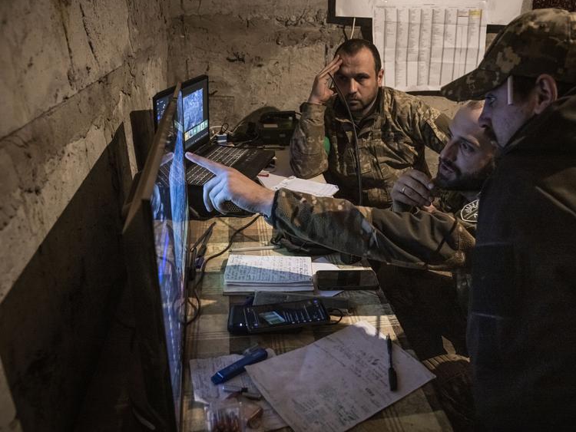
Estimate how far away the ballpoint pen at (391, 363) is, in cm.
94.2
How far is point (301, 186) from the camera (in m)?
1.911
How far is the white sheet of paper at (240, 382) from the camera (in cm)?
91.8
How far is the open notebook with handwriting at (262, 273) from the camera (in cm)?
127.5
